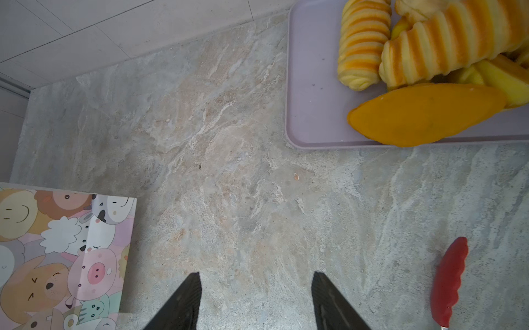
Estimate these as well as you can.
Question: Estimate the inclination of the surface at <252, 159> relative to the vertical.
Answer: approximately 90 deg

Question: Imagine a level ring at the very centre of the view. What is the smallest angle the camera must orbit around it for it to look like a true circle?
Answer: approximately 20 deg

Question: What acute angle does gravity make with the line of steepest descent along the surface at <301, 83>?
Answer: approximately 88 deg

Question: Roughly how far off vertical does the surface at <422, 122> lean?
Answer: approximately 53 deg

